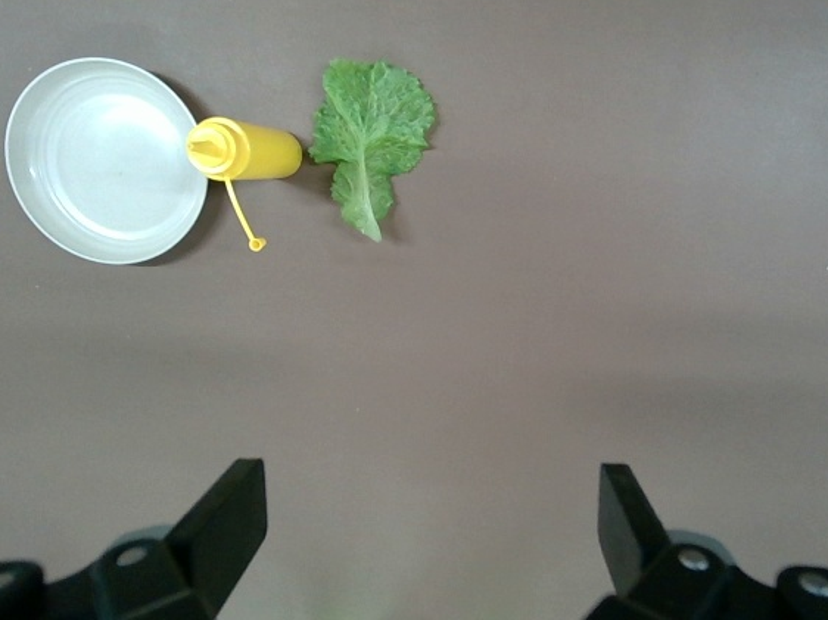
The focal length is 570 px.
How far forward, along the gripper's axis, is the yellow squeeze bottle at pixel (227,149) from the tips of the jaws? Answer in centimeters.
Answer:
27.6 cm
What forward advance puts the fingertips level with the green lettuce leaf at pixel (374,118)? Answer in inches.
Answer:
15.9 in
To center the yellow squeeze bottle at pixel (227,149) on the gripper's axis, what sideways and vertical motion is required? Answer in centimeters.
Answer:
Left by 17.1 cm and up by 11.8 cm
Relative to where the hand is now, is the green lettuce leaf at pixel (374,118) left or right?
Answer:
Left
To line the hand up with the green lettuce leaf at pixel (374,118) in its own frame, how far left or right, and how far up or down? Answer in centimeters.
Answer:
Left by 8.2 cm and up by 15.9 cm
